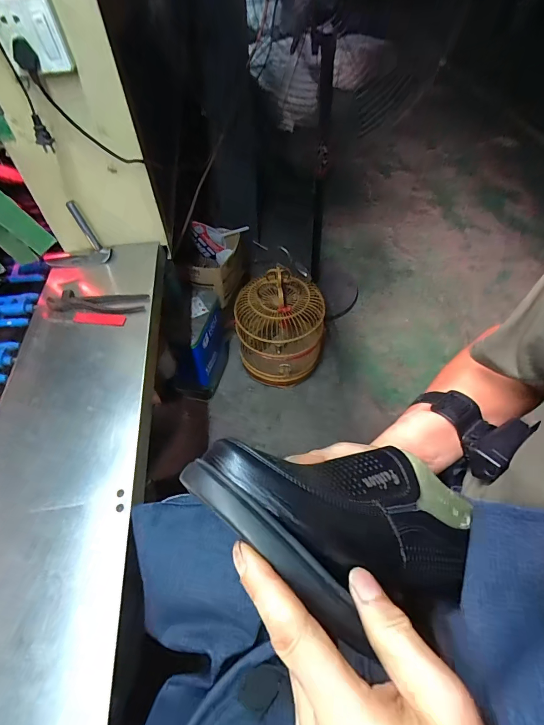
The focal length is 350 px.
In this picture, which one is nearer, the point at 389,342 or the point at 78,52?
the point at 78,52

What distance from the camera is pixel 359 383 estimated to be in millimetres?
1505

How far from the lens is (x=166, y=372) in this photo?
1148mm

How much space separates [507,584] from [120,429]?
19.91 inches

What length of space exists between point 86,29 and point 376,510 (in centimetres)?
75.2

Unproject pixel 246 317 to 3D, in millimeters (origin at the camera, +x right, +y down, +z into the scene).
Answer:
(-99, -174, 1355)

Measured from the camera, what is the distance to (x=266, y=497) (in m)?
0.193

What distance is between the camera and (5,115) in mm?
617

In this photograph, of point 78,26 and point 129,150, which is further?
point 129,150

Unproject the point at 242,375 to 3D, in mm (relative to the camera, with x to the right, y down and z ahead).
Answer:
(-126, 58, 1512)

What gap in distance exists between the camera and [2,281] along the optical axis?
2.603ft

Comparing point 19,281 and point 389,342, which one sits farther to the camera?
point 389,342

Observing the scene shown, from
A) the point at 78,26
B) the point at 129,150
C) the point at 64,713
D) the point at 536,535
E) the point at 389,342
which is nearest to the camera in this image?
the point at 536,535

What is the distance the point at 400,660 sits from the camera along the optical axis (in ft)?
0.531

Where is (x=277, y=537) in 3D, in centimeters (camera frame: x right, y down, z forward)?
(0.3, 9.1, 18.3)

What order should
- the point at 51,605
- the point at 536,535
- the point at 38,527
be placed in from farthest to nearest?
the point at 38,527, the point at 51,605, the point at 536,535

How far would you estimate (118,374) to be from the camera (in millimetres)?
594

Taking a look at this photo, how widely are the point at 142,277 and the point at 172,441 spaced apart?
2.367 feet

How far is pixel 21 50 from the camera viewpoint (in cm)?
52.2

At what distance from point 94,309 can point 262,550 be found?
65.3cm

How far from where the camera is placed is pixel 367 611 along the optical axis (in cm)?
18.1

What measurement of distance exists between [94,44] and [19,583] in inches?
30.24

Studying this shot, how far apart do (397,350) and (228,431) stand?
2.884ft
